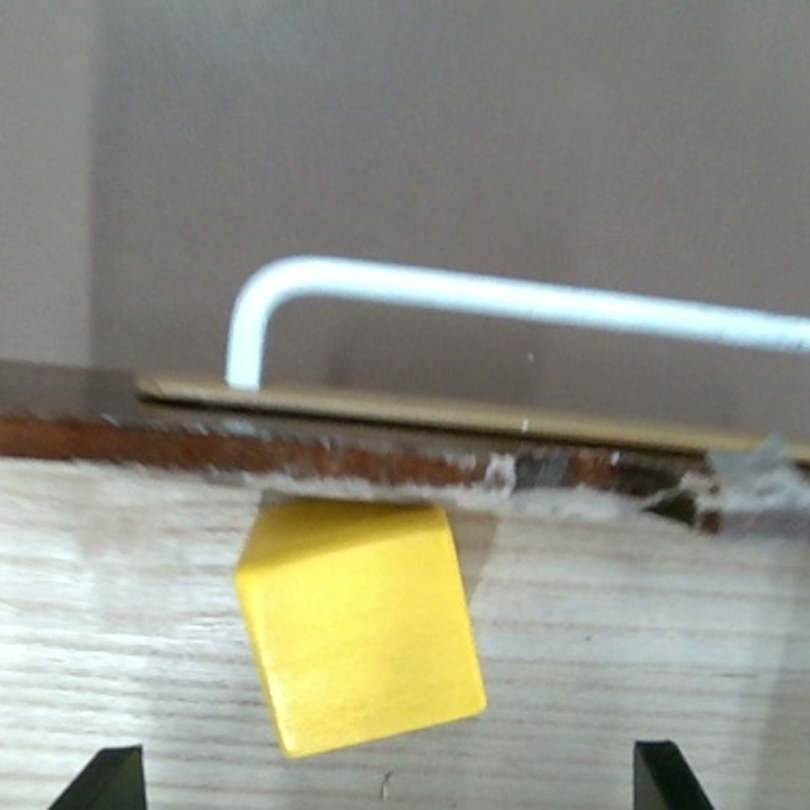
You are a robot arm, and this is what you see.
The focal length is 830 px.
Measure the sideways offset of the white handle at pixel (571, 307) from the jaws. 0.040 m to the right
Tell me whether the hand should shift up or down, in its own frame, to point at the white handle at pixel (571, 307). up
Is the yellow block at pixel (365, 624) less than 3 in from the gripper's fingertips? yes
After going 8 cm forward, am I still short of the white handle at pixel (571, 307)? no
